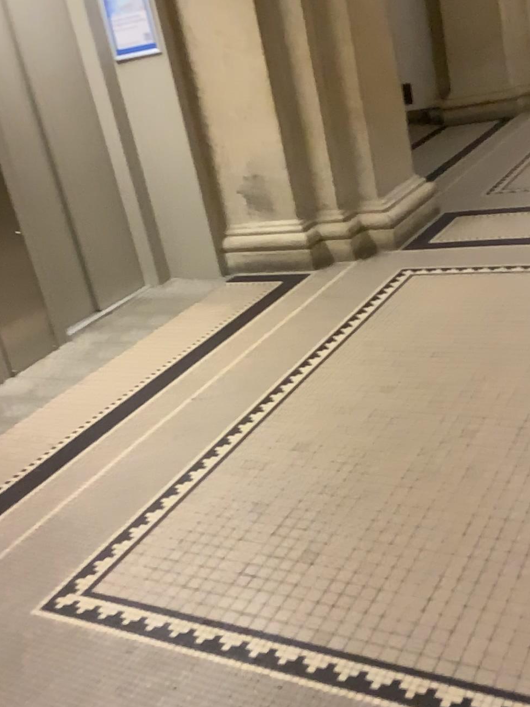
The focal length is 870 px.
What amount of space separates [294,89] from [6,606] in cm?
315

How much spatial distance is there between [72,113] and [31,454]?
7.17 ft

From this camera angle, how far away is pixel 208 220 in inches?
194

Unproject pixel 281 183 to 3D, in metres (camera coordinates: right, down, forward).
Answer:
(0.10, -0.94, 4.75)

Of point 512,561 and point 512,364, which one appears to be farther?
point 512,364

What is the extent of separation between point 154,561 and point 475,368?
1.40 meters

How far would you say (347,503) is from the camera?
2578 millimetres

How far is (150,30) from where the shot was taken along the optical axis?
457cm

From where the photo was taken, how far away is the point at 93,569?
2538mm

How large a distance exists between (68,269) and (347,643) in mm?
3174

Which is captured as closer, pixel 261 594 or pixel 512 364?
pixel 261 594

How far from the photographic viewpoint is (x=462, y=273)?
417cm

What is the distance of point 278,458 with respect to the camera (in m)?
2.92

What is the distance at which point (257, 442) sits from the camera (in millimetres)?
3048

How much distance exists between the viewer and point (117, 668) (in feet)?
7.02

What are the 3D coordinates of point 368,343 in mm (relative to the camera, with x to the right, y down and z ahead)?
(434, -42, 3623)

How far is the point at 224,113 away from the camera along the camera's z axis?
469 cm

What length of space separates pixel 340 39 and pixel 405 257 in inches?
47.9

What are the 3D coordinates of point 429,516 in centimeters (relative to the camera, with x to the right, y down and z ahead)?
(46, 45, 243)

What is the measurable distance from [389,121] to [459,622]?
3471mm
